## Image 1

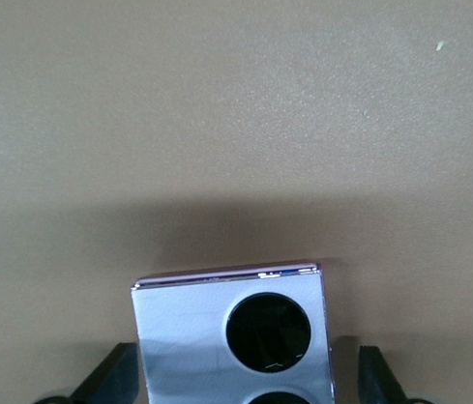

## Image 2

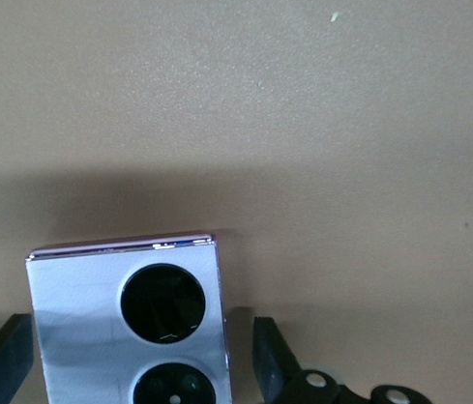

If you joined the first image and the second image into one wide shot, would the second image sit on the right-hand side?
yes
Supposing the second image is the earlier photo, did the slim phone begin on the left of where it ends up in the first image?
yes
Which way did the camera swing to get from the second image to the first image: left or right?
left
